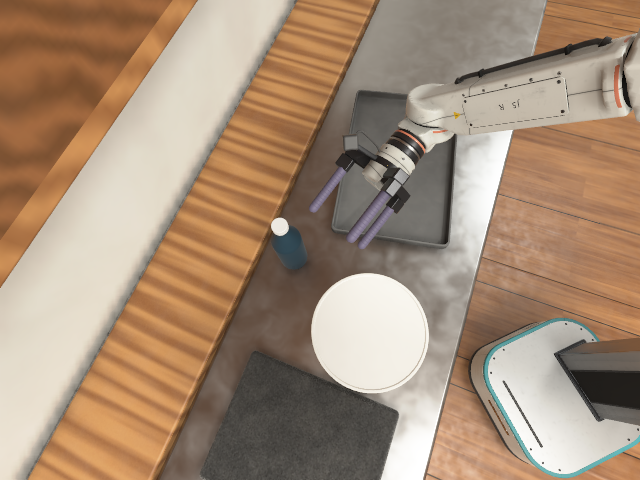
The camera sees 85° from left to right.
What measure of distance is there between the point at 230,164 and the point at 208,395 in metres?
0.607

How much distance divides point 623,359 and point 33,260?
1.550 meters

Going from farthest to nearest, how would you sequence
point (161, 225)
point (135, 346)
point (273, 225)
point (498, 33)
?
point (498, 33) > point (161, 225) > point (135, 346) > point (273, 225)

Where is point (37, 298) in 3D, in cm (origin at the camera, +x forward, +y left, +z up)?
(66.1, 53.8, -11.1)

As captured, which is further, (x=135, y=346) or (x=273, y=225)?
(x=135, y=346)

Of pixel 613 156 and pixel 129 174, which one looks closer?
pixel 129 174

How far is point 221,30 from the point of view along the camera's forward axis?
0.911 metres

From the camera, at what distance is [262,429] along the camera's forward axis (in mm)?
754

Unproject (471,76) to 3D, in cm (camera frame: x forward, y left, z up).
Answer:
(50.8, -22.2, 23.9)

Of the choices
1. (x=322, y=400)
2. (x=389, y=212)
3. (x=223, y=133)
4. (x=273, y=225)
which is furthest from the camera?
(x=223, y=133)

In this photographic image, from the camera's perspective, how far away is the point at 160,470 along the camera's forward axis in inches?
30.16

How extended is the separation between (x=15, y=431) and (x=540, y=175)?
2347 millimetres

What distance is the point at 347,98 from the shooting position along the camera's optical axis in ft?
3.504

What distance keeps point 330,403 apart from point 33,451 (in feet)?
2.211

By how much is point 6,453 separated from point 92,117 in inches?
32.75

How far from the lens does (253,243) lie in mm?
905

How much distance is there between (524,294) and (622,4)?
2178 mm

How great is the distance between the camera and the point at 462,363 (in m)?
1.638

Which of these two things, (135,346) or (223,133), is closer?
(135,346)

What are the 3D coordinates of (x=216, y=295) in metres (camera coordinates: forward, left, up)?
(0.865, 0.258, -0.138)

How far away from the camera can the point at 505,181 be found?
6.362 feet

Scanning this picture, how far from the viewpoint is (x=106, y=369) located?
2.699 ft

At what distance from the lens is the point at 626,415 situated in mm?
1154
